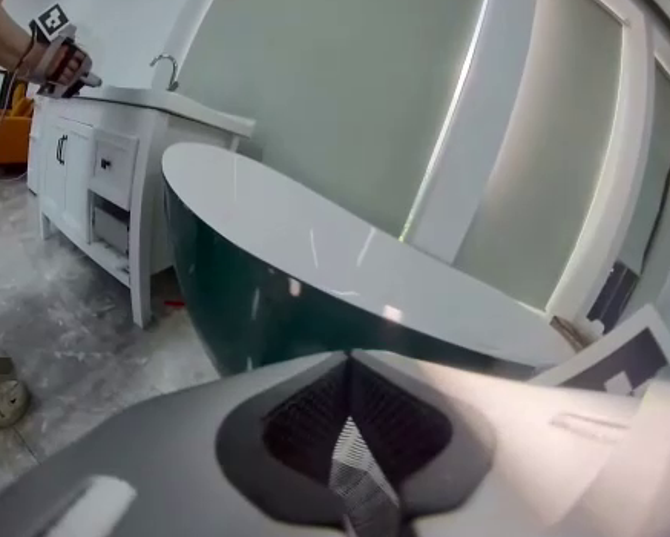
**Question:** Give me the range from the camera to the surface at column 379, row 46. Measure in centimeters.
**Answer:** 76.3 centimeters

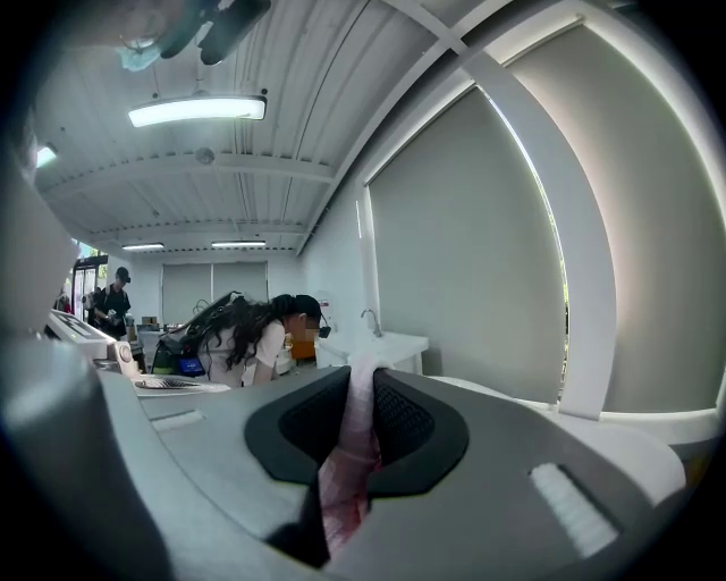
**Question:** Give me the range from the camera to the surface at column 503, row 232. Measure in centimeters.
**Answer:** 76.3 centimeters

